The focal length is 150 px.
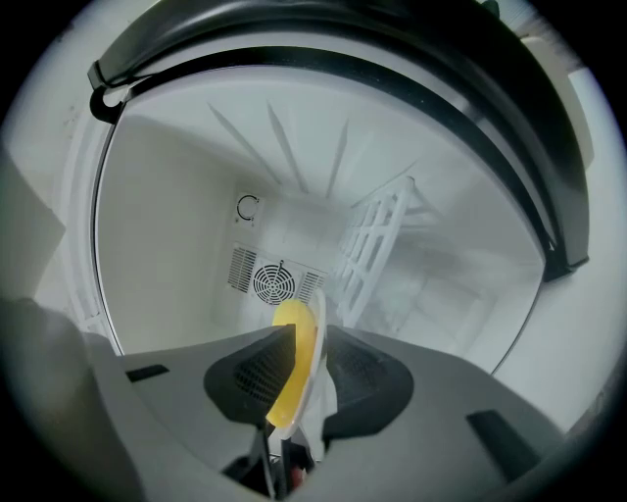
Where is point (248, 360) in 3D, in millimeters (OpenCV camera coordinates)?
(-29, 51, 58)

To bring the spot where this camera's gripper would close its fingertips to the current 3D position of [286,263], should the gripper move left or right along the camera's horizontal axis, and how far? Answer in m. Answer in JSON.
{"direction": "left", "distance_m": 0.036}

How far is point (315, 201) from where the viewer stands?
240 millimetres

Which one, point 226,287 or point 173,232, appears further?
point 226,287

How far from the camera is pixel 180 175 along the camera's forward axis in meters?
0.13

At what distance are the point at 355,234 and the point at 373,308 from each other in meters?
0.19

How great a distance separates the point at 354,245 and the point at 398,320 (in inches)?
8.28

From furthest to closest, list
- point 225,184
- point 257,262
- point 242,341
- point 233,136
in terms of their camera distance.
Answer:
point 257,262, point 225,184, point 233,136, point 242,341

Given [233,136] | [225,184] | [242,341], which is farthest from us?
[225,184]

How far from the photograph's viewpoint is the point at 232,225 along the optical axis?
0.850 feet

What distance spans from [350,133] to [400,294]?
29.0 cm

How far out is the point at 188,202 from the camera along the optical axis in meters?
0.16

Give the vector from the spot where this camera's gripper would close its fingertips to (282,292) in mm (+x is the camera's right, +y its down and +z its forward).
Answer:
(-45, 23, 166)

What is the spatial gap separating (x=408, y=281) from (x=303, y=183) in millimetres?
256

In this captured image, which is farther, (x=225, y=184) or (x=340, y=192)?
(x=225, y=184)

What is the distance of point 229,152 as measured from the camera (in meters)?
0.13

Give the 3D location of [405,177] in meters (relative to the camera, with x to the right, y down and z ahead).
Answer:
(0.061, -0.048, 0.080)

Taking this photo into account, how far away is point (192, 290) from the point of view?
224mm

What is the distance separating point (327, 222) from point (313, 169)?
133 millimetres

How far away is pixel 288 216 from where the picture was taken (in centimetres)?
25.4

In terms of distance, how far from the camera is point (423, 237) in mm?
190

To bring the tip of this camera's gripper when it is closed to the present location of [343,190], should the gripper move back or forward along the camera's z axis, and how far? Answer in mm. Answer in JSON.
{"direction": "forward", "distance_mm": 50}

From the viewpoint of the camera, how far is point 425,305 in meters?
0.20

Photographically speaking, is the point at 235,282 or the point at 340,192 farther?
the point at 235,282

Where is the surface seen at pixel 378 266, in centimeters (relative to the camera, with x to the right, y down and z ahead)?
(4.3, 0.9, 8.9)

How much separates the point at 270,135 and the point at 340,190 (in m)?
0.10

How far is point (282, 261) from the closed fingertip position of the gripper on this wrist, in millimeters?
169
